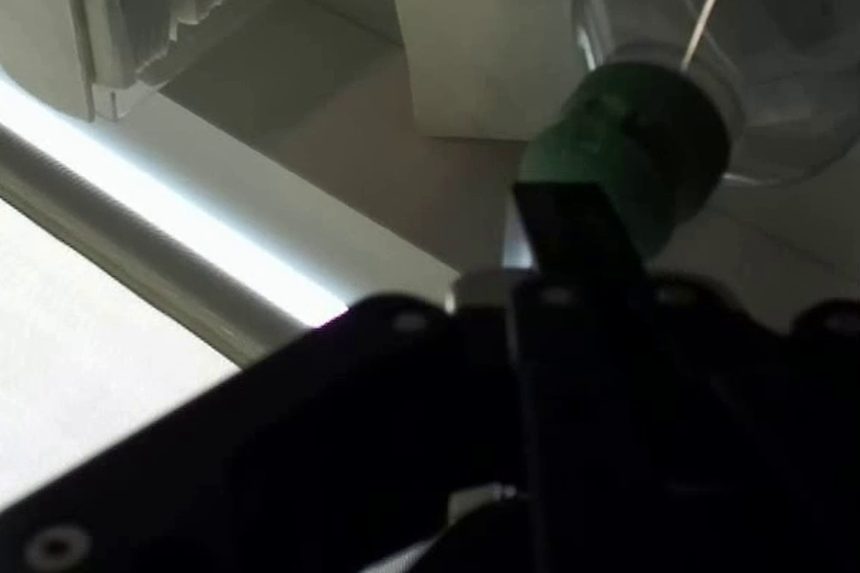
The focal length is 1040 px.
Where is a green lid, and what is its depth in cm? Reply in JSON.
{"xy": [637, 140], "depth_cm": 17.2}
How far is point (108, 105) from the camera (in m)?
0.40
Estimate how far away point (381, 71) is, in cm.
53.8
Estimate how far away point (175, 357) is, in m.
0.55
